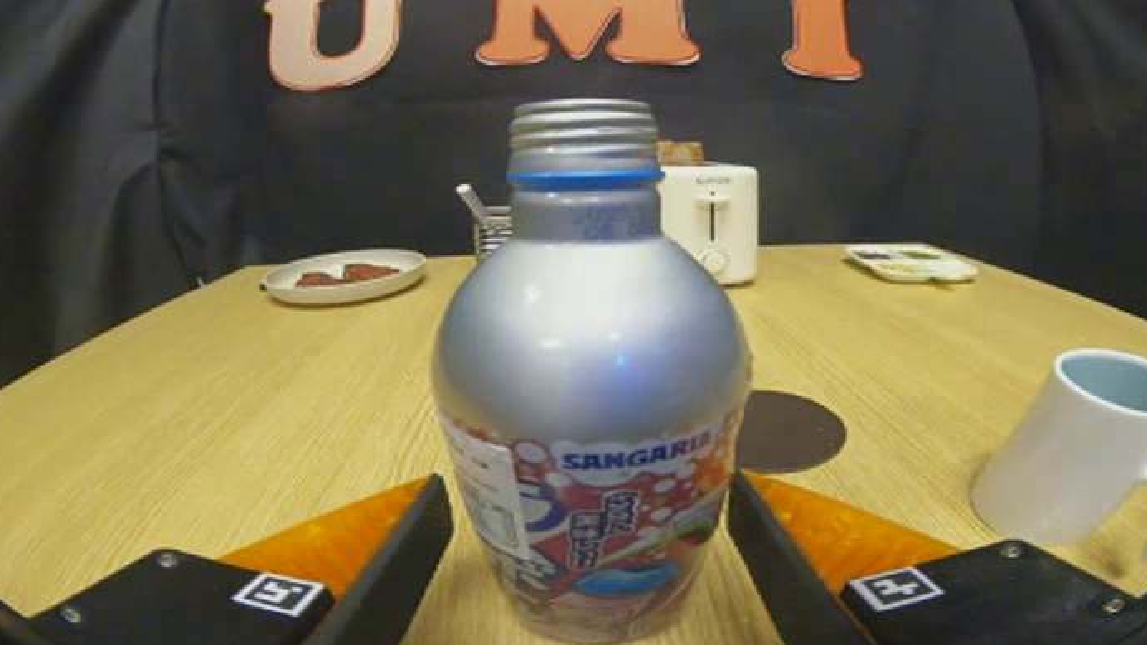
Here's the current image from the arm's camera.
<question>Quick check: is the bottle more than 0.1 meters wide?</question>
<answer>nope</answer>
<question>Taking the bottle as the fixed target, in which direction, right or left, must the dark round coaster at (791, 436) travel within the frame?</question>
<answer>left</answer>
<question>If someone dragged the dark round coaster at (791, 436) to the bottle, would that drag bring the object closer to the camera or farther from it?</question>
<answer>closer</answer>
